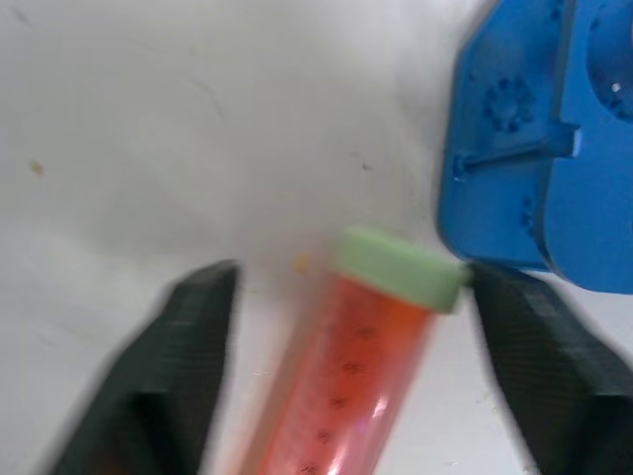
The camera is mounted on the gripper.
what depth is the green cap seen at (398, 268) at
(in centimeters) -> ~10.1 centimeters
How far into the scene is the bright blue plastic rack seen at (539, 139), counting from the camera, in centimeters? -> ~8.9 centimeters
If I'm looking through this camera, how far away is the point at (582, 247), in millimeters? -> ~83 millimeters
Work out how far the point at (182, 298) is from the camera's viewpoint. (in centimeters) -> ~7.9 centimeters
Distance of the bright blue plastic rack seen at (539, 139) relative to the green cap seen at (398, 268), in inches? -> ~1.8 inches
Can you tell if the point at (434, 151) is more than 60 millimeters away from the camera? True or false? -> True
